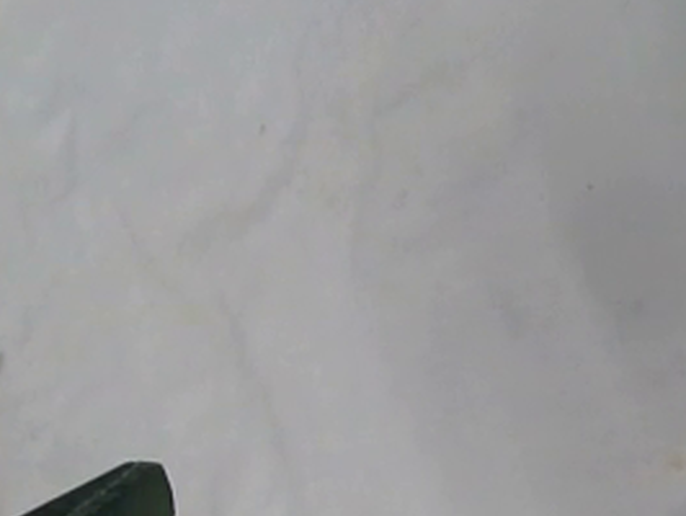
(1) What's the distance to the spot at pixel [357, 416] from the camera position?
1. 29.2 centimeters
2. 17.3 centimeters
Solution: 1. 29.2 centimeters
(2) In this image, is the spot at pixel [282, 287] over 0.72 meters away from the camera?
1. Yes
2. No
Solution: 2. No
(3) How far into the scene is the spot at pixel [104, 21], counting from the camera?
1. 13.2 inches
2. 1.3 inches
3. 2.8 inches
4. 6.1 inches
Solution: 1. 13.2 inches
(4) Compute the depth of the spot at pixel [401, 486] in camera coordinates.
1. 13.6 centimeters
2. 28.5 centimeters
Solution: 2. 28.5 centimeters
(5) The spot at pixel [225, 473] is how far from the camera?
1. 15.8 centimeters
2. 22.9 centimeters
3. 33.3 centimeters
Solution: 3. 33.3 centimeters
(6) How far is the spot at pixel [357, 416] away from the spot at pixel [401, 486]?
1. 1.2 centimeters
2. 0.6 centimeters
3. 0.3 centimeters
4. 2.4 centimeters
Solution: 4. 2.4 centimeters
